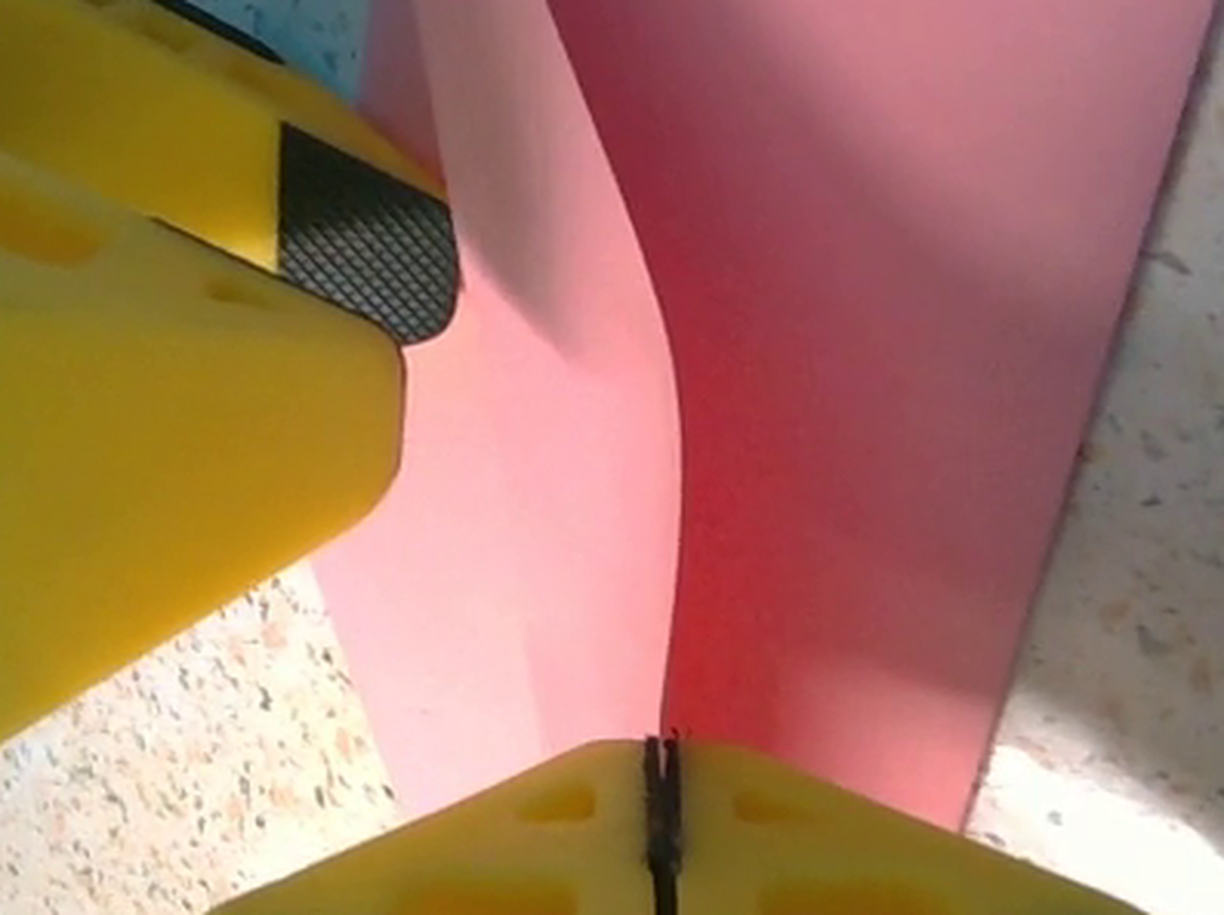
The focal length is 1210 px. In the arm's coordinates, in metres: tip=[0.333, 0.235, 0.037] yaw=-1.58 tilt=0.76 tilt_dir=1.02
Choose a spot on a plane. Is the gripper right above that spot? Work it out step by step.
Plane: at (892, 223)
Going straight down, the gripper lands at: (851, 698)
Error right in the image ~ 0.005 m
Error up in the image ~ 0.045 m
Image right, in the arm's axes = (cos(yaw), sin(yaw)) = (cos(-1.58), sin(-1.58)) = (-0.009, -1.000)
Image up, in the arm's axes = (-sin(yaw), cos(yaw)) = (1.000, -0.009)
Move = error right * image right + error up * image up = 0.005 * (-0.009, -1.000) + 0.045 * (1.000, -0.009) = (0.045, -0.005) m
New position = tip + move = (0.333, 0.235) + (0.045, -0.005) = (0.378, 0.230) m
Length of the move = sqrt(0.045**2 + (-0.005)**2) = 0.045 m
Lined up (within 0.02 m)? 0.045 >= 0.02, so no
